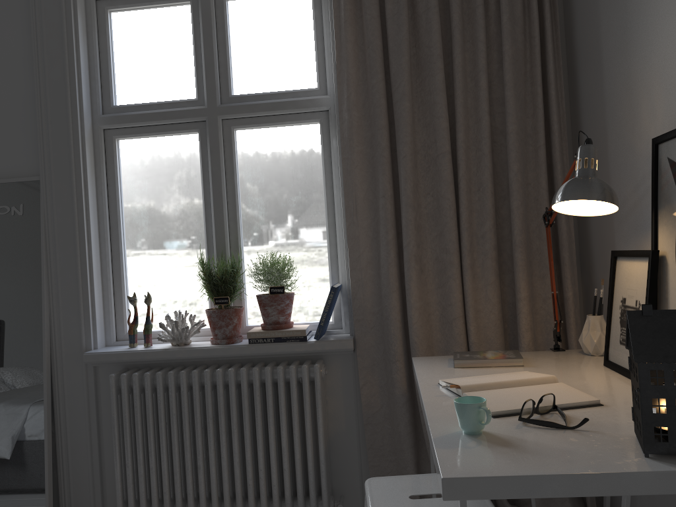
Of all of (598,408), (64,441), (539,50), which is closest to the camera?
(598,408)

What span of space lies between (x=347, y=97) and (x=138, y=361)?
133 cm

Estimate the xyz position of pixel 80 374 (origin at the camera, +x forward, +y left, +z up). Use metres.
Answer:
(2.40, 1.05, -0.51)

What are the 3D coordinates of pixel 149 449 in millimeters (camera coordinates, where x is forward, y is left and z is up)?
(2264, 729, -765)

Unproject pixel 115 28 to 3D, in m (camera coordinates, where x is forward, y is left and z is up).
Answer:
(2.54, 0.97, 0.97)

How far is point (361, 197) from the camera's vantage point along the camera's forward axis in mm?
2237

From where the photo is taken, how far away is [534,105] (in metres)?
2.17

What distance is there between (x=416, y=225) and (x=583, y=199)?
761 mm

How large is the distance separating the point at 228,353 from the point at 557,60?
1.66 metres

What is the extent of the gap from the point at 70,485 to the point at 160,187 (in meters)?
1.28

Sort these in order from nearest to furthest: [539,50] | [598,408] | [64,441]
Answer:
[598,408] < [539,50] < [64,441]

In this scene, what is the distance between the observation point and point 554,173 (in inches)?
84.5

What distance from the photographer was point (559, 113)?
7.03ft

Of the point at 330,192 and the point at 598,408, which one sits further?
the point at 330,192

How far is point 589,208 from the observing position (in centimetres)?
162

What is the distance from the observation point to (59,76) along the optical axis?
2.41m

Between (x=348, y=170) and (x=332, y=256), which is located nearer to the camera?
(x=348, y=170)

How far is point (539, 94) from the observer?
2150 millimetres

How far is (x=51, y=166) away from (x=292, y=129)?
100 cm

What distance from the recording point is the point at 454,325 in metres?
2.15

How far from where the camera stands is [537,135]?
216cm

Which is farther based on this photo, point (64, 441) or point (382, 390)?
point (64, 441)

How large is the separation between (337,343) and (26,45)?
179 centimetres
